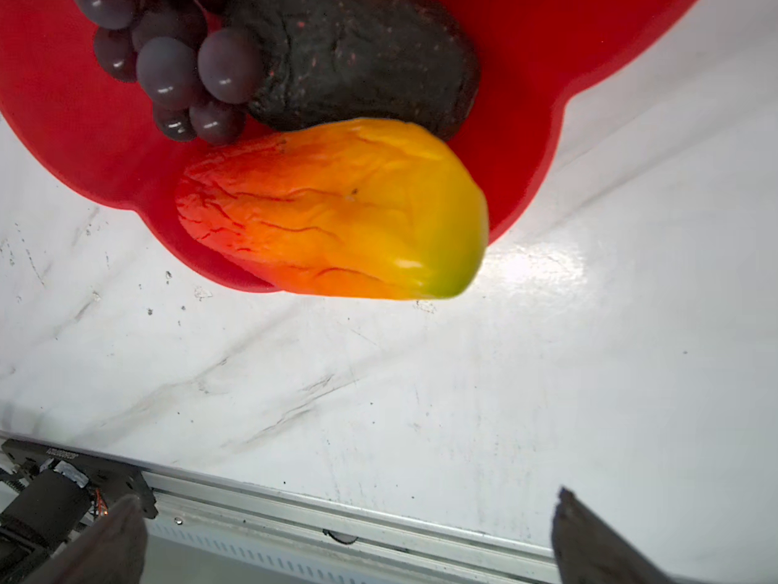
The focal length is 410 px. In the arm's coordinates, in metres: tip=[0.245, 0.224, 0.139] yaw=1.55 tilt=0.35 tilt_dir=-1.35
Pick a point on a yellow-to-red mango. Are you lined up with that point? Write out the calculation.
Yellow-to-red mango: pixel (345, 207)
Going straight down, the gripper lands at: (428, 257)
Error right in the picture ~ -0.014 m
Error up in the picture ~ 0.053 m
Picture right, in the arm's axes = (cos(yaw), sin(yaw)) = (cos(1.55), sin(1.55)) = (0.021, 1.000)
Picture up, in the arm's axes = (-sin(yaw), cos(yaw)) = (-1.000, 0.021)
Move = error right * picture right + error up * picture up = -0.014 * (0.021, 1.000) + 0.053 * (-1.000, 0.021) = (-0.053, -0.013) m
Target = tip + move = (0.245, 0.224) + (-0.053, -0.013) = (0.192, 0.211) m
Distance to move = sqrt((-0.053)**2 + (-0.013)**2) = 0.055 m
Lined up (within 0.02 m)? 0.055 >= 0.02, so no
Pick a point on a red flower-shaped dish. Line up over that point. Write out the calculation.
Red flower-shaped dish: pixel (547, 52)
Going straight down, the gripper lands at: (428, 257)
Error right in the picture ~ 0.029 m
Error up in the picture ~ 0.084 m
Picture right, in the arm's axes = (cos(yaw), sin(yaw)) = (cos(1.55), sin(1.55)) = (0.021, 1.000)
Picture up, in the arm's axes = (-sin(yaw), cos(yaw)) = (-1.000, 0.021)
Move = error right * picture right + error up * picture up = 0.029 * (0.021, 1.000) + 0.084 * (-1.000, 0.021) = (-0.083, 0.031) m
Target = tip + move = (0.245, 0.224) + (-0.083, 0.031) = (0.162, 0.255) m
Distance to move = sqrt((-0.083)**2 + 0.031**2) = 0.089 m
Already lined up (within 0.02 m)? 0.089 >= 0.02, so no
